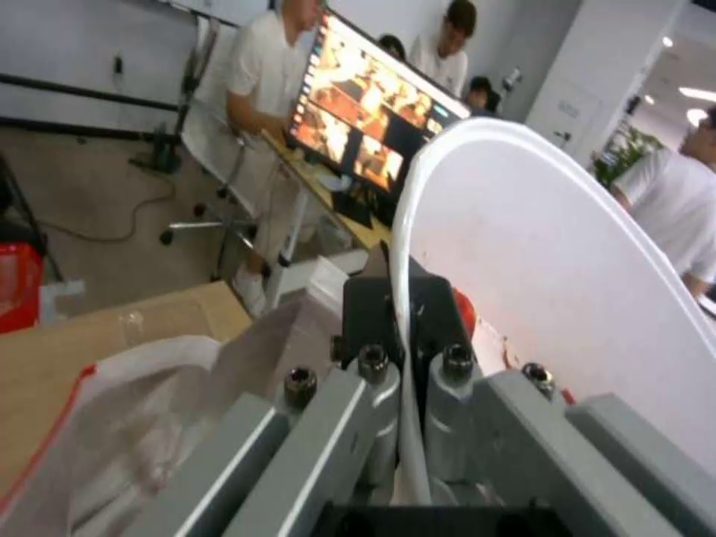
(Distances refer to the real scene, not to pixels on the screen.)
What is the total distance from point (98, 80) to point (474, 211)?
300.0 cm

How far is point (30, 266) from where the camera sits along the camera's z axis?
1.27m

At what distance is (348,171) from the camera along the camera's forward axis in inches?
54.63

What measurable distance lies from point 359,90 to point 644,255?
1.24 metres

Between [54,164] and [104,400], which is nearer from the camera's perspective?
[104,400]

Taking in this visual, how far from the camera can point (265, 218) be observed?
1.80 meters

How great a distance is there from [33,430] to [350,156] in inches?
43.31

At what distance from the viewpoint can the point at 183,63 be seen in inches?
108.83

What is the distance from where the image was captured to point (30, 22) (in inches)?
81.05

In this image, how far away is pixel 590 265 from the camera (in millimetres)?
204

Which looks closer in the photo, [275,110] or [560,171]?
[560,171]

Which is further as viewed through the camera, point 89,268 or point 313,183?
point 89,268

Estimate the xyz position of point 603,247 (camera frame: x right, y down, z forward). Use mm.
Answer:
(137, -10, 200)

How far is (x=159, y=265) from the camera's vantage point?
2.04 m

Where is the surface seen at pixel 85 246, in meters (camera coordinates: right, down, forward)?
(-1.419, -0.095, 1.881)

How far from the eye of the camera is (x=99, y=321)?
0.62 m

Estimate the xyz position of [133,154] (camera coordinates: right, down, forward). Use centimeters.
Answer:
(-163.1, -63.6, 263.0)

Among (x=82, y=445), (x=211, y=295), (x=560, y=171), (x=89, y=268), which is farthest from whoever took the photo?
(x=89, y=268)

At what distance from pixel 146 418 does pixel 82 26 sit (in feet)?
8.95

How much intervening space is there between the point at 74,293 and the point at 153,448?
166.1 cm

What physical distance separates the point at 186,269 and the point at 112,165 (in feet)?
3.02

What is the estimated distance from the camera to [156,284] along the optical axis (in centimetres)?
191.8

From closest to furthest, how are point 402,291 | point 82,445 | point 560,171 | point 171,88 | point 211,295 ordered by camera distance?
point 402,291
point 560,171
point 82,445
point 211,295
point 171,88
